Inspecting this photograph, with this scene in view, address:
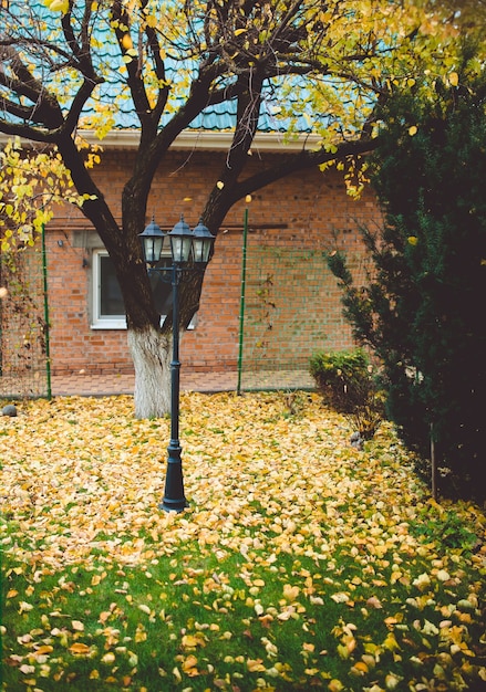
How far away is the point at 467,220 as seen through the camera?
4.25 m

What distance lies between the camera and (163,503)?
5.24 m

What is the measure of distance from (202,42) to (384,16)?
297cm

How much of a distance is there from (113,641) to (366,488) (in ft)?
9.35

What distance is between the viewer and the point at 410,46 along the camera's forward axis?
6020 millimetres

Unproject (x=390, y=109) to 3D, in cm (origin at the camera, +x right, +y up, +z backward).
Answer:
(108, 174, -469)

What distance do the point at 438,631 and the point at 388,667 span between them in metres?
0.46

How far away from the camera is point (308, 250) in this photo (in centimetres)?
993

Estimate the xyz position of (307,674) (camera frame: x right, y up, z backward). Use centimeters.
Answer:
(33, -168, -325)

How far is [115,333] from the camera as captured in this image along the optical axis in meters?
10.3

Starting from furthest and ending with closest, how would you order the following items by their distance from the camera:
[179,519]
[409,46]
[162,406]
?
[162,406], [409,46], [179,519]

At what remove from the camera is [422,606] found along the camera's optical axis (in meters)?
3.86

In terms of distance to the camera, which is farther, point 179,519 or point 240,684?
point 179,519

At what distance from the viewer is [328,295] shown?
403 inches

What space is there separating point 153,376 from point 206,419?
83 centimetres

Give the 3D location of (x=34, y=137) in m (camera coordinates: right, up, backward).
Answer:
(-2.15, 2.15, -6.57)

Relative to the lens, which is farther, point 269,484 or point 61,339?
point 61,339

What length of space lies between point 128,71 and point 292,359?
16.5 ft

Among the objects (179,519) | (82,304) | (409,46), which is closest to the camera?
(179,519)

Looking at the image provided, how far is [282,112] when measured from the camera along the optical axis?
7.40 metres

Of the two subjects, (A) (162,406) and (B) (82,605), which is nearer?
(B) (82,605)

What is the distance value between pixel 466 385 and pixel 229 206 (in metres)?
4.20

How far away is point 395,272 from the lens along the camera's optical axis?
492cm
